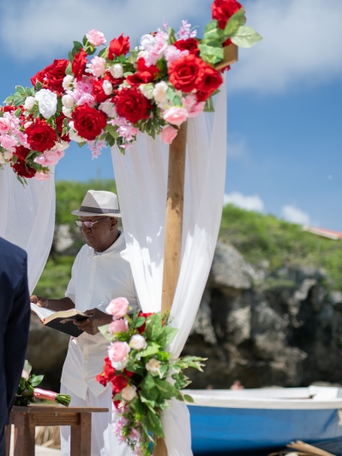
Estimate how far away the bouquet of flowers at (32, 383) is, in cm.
436.3
